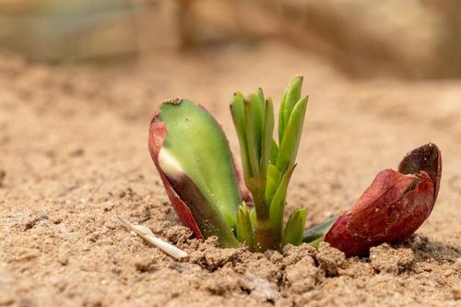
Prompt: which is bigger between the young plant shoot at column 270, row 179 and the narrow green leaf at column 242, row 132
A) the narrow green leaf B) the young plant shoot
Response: B

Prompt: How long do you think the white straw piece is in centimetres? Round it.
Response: 1 cm

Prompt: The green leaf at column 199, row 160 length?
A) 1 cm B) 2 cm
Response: B

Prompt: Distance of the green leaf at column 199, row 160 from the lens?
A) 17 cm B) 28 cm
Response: A

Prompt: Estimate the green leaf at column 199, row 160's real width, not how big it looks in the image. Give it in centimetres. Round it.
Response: 1 cm

